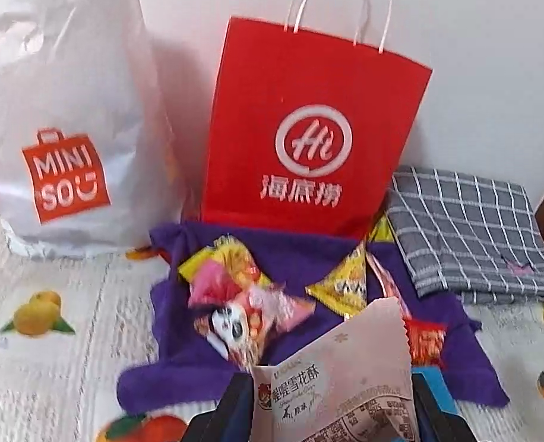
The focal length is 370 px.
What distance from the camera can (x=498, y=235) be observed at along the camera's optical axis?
528 mm

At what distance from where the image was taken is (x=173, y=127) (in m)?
0.475

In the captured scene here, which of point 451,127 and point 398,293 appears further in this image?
point 451,127

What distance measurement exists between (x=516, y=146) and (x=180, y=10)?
1.920ft

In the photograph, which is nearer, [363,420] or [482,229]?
[363,420]

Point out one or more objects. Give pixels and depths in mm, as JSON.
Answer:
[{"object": "purple cloth", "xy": [191, 347], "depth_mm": 310}, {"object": "fruit-print bedcover", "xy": [44, 412], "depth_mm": 234}, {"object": "red paper bag", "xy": [316, 130], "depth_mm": 386}, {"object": "white Miniso plastic bag", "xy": [66, 130], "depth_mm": 303}, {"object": "pale pink snack packet", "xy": [335, 412], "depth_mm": 92}]

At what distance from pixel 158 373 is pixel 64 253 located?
0.739 ft

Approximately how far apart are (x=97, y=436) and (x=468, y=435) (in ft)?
0.905

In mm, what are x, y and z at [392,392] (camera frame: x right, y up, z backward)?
(33, -47, -90)

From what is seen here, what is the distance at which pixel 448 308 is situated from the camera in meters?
0.391

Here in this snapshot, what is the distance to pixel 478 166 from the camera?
0.571 meters

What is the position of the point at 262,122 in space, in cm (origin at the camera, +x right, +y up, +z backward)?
(-1.2, 10.4, -37.6)

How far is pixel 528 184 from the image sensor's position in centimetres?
60.4

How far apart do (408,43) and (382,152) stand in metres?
0.180

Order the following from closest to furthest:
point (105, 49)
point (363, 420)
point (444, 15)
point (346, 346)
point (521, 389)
point (363, 420), point (346, 346), point (105, 49), point (521, 389), point (444, 15)

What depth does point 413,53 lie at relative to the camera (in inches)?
17.69

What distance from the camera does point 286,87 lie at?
35.7cm

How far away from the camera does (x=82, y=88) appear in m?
0.280
